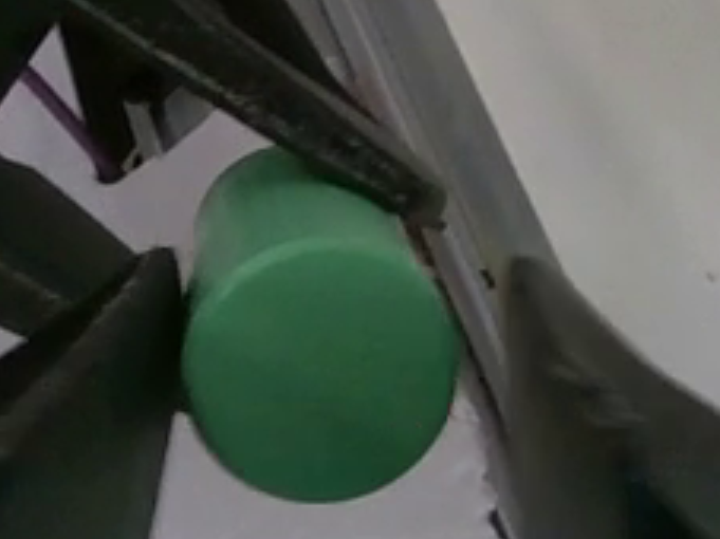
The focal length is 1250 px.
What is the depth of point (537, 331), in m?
0.120
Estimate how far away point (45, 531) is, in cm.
9.3
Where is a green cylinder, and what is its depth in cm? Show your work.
Location: (321, 337)
Edge pixels: (187, 314), (462, 343)
Apparent size = √((462 − 187)² + (343 − 314)²) = 277 px
Physical size ≈ 3.0 cm
Depth = focal length × physical size / apparent size = 1250 × 3.0 / 277 = 13.5 cm
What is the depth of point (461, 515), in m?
0.339
